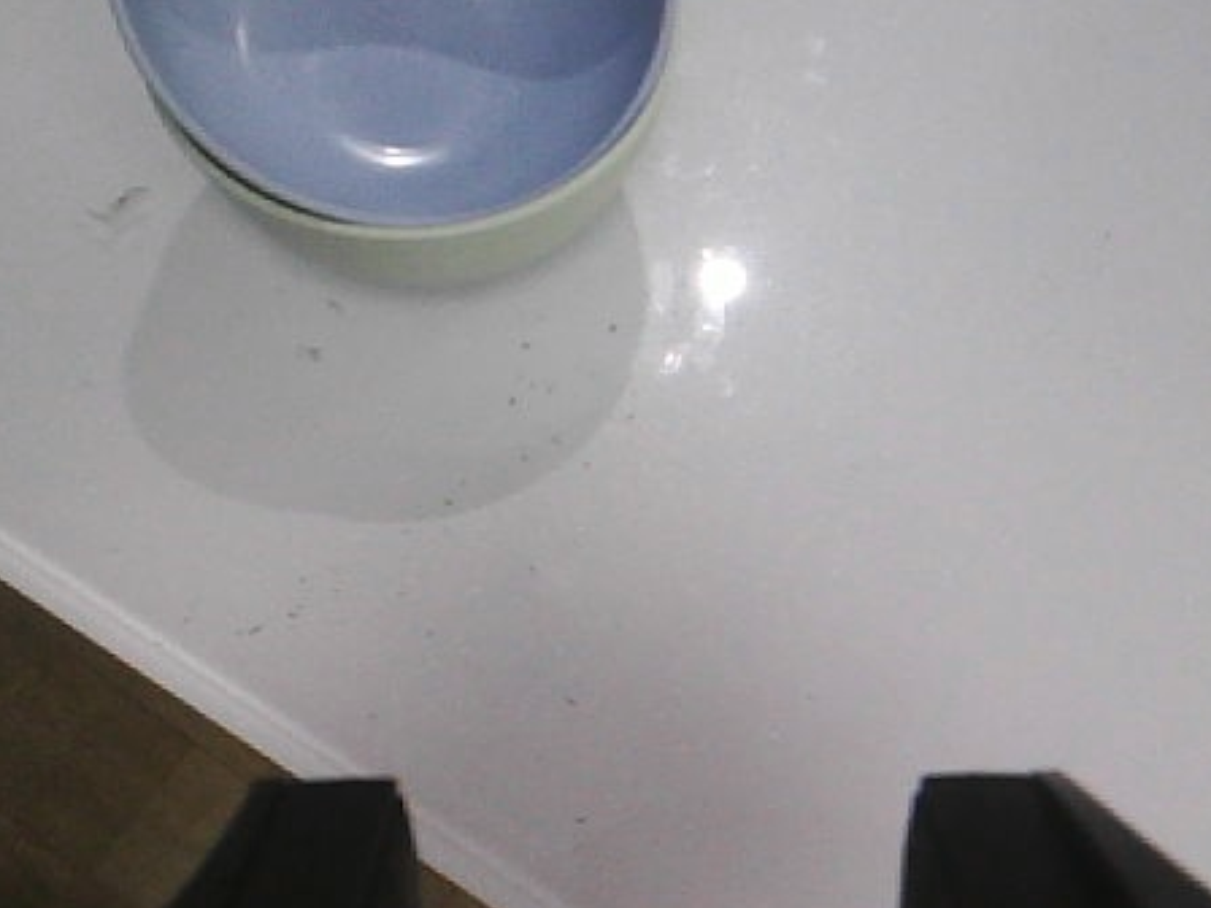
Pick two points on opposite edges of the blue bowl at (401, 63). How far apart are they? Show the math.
True size ≈ 12.5 cm
Edges: (136, 64), (660, 64)
Size in the image = 660 - 136 = 524 px
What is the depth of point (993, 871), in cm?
9.6
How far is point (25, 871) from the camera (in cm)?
101.6
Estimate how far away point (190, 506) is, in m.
0.344
